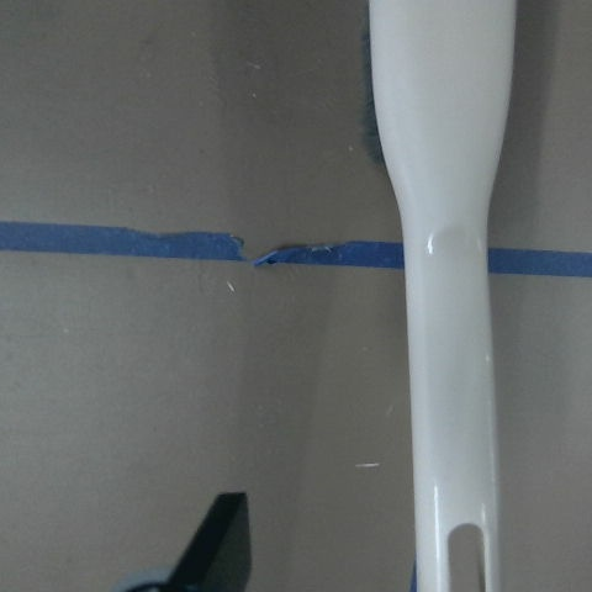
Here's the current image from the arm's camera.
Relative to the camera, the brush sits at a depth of 14 centimetres.
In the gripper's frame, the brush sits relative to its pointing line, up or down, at 12 centimetres up.
